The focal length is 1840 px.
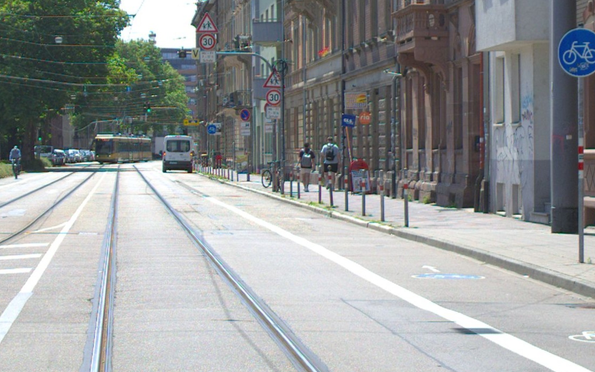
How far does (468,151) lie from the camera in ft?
147

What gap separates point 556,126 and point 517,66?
3868mm

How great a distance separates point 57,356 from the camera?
1330 centimetres

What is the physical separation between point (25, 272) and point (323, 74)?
57036mm

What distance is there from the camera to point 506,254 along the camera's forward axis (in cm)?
2501

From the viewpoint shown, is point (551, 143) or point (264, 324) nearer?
point (264, 324)

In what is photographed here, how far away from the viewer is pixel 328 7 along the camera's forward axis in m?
74.1

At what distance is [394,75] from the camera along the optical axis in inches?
2245

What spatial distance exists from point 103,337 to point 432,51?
101ft

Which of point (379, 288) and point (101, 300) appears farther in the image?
point (379, 288)

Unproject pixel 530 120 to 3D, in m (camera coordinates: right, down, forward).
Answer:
(4.75, -1.32, 37.56)

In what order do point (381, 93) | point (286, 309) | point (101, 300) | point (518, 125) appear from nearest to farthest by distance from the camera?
point (286, 309) → point (101, 300) → point (518, 125) → point (381, 93)

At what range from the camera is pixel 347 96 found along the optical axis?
71.0 metres

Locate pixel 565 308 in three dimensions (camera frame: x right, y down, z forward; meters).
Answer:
(2.66, 1.21, 18.28)

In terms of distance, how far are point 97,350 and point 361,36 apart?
169ft

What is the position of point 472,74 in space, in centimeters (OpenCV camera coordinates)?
(421, -268, 4428)

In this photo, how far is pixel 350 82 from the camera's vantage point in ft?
222

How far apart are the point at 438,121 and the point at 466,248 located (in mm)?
21954

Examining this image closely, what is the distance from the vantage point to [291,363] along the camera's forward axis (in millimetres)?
12813

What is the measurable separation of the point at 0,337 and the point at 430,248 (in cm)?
1378

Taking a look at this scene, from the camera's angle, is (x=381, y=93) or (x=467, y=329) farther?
(x=381, y=93)

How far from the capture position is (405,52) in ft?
179

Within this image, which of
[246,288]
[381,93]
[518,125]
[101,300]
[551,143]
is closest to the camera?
[101,300]
